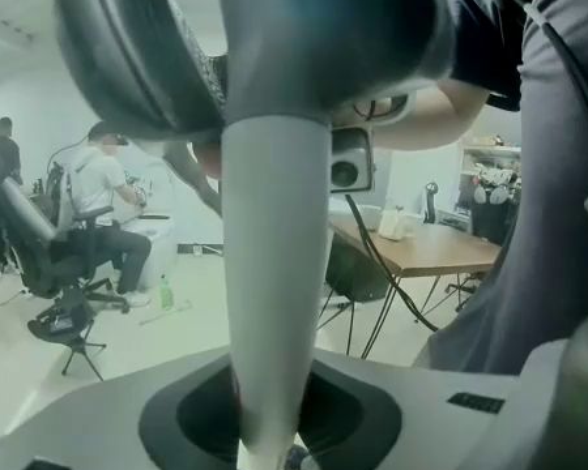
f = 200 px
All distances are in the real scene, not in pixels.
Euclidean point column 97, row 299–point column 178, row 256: 1.1 m.
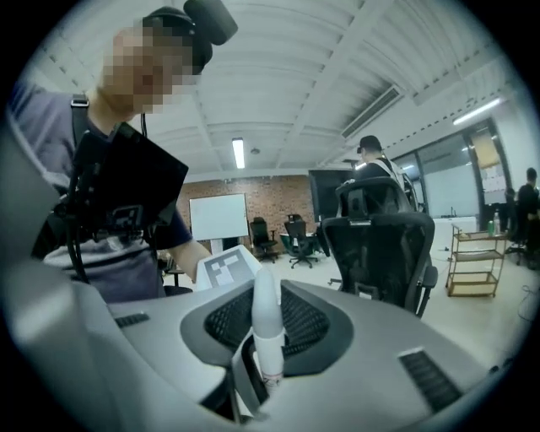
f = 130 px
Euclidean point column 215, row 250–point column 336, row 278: 2.8 m.
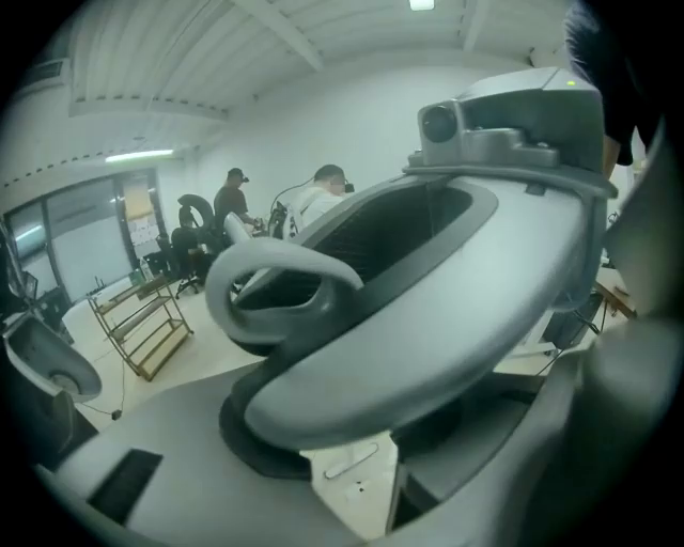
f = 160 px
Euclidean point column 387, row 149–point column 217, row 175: 3.0 m.
